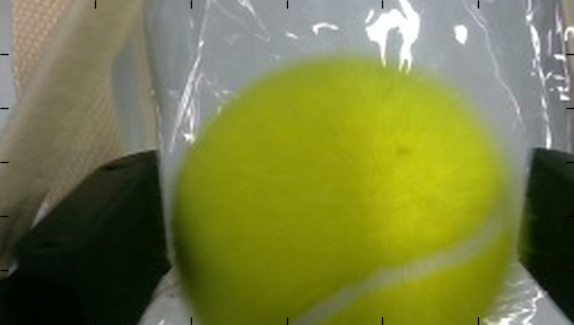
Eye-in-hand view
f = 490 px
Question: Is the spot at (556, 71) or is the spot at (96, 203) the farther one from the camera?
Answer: Of the pair the spot at (556, 71) and the spot at (96, 203), the one farther out is the spot at (556, 71).

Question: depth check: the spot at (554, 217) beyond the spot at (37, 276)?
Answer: yep

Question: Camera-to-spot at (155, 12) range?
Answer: The depth of the spot at (155, 12) is 11.1 inches.

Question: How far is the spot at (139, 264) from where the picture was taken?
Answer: The z-distance from the camera to the spot at (139, 264) is 3.5 inches.

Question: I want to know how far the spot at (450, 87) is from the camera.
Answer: The spot at (450, 87) appears at a camera distance of 11.0 inches.

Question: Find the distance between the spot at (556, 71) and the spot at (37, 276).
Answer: The distance separating the spot at (556, 71) and the spot at (37, 276) is roughly 11.4 inches.

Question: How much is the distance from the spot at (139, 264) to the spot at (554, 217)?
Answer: The distance separating the spot at (139, 264) and the spot at (554, 217) is roughly 3.1 inches.

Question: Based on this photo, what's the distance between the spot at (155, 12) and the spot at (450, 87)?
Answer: The distance separating the spot at (155, 12) and the spot at (450, 87) is roughly 6.7 inches.

